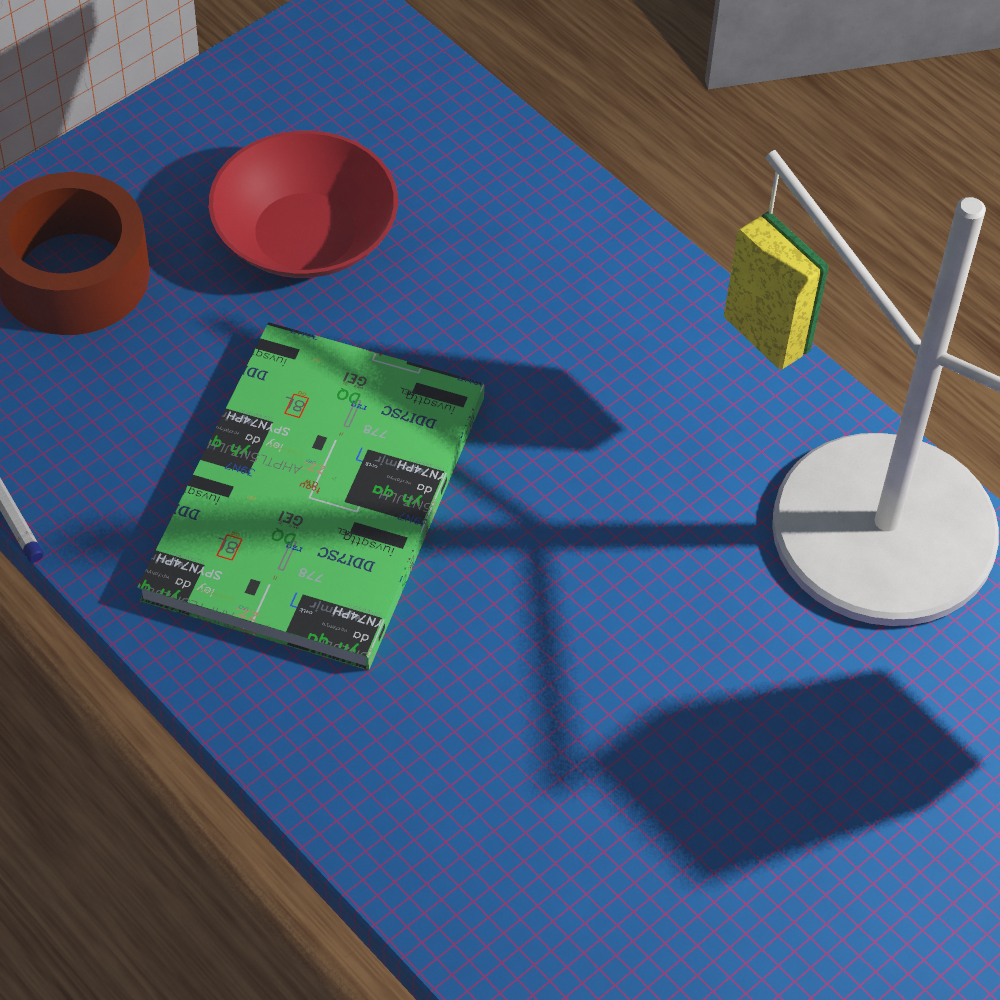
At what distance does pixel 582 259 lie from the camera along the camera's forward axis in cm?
180.1

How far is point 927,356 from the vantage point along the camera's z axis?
151.1 cm

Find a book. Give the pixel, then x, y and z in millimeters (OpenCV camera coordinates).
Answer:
[314,495], at (-120, -3, 1661)

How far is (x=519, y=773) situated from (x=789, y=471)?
0.931ft

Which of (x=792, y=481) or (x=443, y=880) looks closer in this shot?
(x=443, y=880)

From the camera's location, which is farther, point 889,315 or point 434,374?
point 434,374

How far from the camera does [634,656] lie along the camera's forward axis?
1.618 metres

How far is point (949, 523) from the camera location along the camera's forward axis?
1665mm

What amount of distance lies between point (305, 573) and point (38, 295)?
276mm

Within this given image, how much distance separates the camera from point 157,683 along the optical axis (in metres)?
1.597

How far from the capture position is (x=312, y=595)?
161.7 cm

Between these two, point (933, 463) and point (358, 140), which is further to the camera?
point (358, 140)

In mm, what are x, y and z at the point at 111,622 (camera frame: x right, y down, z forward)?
(-245, 77, 1621)

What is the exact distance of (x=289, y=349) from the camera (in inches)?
68.02

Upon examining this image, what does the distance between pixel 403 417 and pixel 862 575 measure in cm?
31.8

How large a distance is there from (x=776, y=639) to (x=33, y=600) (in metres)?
1.038

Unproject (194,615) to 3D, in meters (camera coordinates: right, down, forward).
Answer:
(-0.193, 0.073, 1.625)

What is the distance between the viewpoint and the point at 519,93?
2.853 meters
